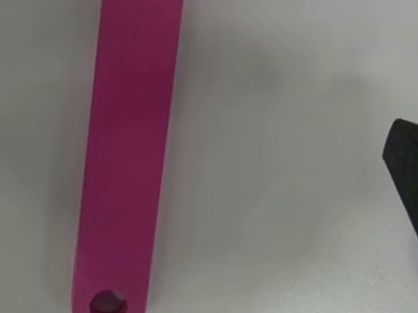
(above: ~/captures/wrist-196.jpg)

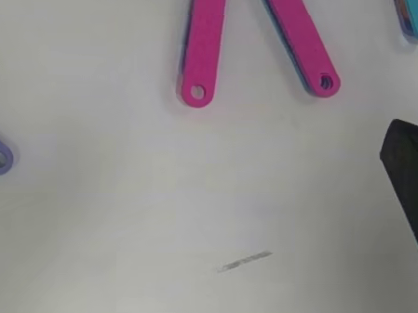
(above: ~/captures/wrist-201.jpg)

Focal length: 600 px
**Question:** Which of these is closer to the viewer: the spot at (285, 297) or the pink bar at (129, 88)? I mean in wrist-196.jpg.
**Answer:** pink bar at (129, 88)

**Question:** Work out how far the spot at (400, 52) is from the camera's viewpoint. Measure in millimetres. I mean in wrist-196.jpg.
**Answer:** 154

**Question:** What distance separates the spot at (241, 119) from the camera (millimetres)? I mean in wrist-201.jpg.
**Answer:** 386

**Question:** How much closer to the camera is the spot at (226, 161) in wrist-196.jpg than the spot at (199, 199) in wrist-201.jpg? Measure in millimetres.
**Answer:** 219

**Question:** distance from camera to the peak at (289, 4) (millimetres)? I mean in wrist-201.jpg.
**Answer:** 400

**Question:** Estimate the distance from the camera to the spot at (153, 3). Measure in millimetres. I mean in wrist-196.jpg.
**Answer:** 131

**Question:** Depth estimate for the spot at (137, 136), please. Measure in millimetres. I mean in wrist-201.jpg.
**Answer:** 362

